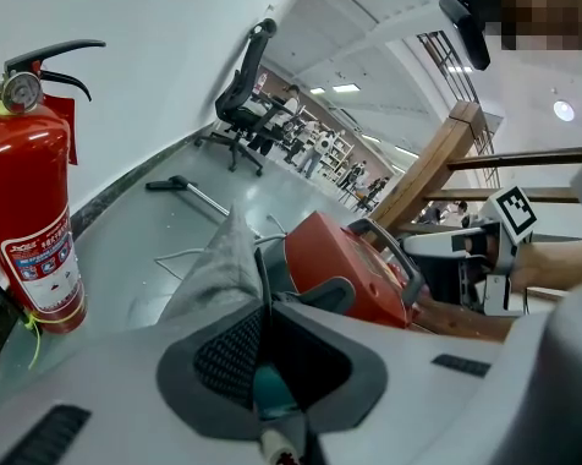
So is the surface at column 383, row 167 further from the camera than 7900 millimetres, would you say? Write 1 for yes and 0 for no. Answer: 0
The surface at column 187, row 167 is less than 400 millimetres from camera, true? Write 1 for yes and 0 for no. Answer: 0
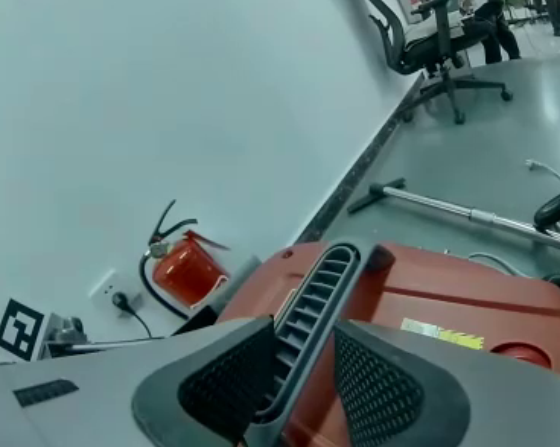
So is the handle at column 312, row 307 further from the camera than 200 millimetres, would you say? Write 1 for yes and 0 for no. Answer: 0
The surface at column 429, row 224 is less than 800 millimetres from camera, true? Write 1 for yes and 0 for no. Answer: 1
